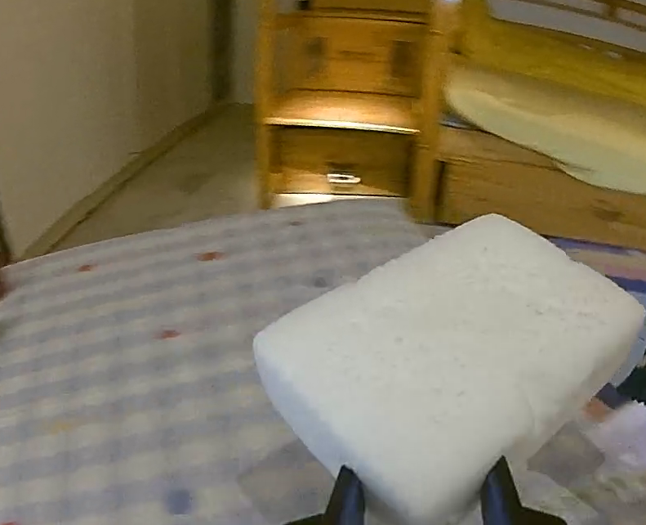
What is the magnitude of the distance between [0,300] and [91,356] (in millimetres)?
141

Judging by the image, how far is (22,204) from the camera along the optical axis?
1.214 meters

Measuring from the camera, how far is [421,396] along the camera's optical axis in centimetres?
10.9

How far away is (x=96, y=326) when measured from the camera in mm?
327

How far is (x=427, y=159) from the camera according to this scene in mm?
1310

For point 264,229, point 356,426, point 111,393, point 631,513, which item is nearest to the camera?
point 356,426

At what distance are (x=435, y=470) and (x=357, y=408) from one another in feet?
0.072

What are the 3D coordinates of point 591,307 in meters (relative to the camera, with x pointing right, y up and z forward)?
(0.079, -0.011, 0.134)

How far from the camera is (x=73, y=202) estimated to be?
57.67 inches

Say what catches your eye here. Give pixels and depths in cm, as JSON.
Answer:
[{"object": "white foam block", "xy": [447, 364], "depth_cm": 11.7}, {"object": "checked tablecloth", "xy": [96, 429], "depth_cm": 24.7}]

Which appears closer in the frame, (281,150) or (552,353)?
(552,353)

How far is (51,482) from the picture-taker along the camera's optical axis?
0.215m

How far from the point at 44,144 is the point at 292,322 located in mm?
1452

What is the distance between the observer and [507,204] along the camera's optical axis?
1315 millimetres

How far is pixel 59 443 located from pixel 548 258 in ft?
0.837

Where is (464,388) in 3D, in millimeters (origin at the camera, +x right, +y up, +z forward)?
(33, -29, 111)

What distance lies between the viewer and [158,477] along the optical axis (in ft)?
0.718

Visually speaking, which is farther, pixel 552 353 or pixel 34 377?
pixel 34 377
